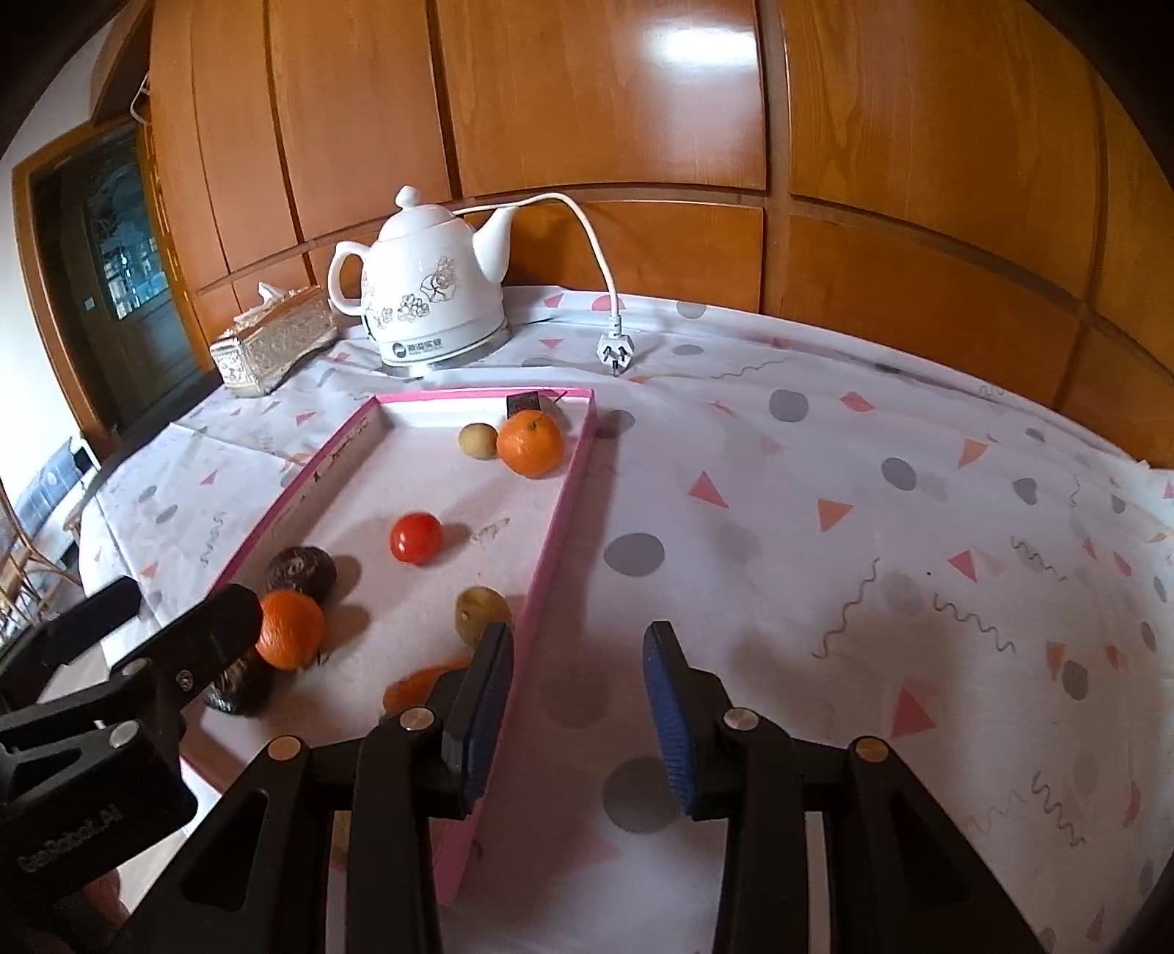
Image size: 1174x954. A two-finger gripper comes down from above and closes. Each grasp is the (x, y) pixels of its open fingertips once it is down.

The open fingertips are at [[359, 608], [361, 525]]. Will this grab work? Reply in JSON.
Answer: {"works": false, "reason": "misses"}

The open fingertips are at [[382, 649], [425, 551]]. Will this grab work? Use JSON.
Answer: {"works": false, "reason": "finger_hits_object"}

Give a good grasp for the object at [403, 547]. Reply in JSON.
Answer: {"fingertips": [[401, 592], [440, 508]]}

